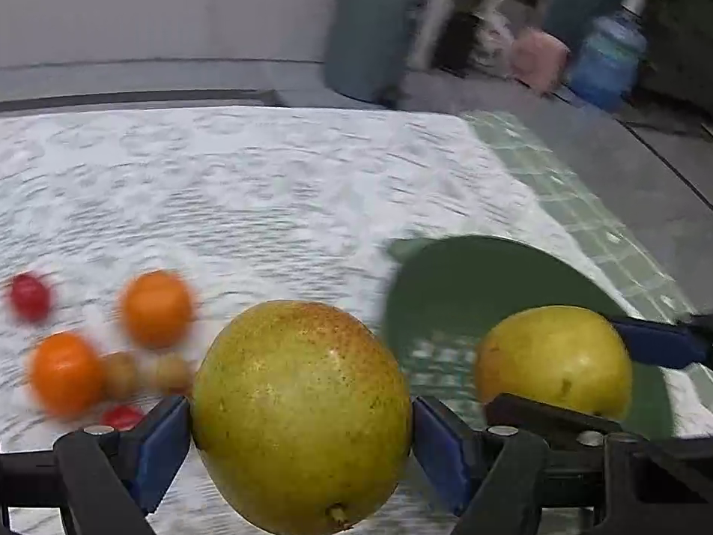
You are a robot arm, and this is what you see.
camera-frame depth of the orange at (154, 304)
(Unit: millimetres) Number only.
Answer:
315
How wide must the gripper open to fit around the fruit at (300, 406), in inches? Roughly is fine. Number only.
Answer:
2
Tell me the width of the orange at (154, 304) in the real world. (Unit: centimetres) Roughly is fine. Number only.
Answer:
4
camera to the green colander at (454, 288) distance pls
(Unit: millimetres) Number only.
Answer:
359
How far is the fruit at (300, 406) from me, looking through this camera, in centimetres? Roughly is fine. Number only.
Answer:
13
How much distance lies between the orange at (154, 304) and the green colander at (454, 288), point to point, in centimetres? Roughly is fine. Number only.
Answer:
19
